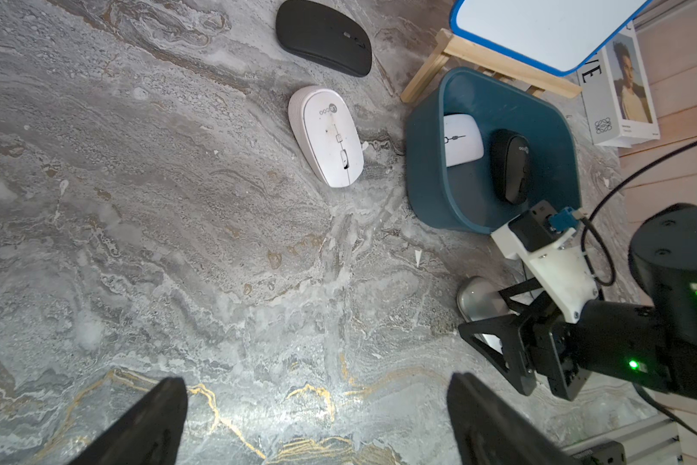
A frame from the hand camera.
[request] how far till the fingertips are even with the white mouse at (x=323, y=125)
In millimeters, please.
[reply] 213 mm.
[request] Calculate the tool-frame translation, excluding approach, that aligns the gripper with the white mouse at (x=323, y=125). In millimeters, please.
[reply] It's 5 mm to the right and 39 mm up in the gripper's frame.
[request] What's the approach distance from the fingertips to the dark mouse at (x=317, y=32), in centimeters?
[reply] Something like 27.8 cm.
